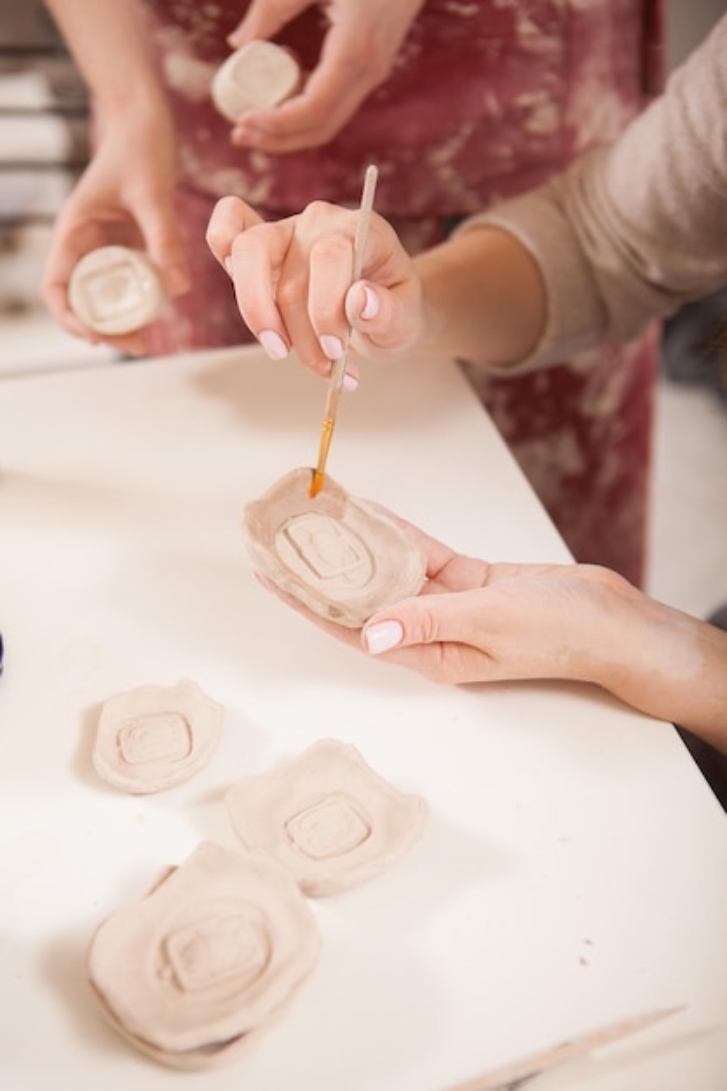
> Need depth of the paintbrush near (344, 358) from the camera.
775 millimetres
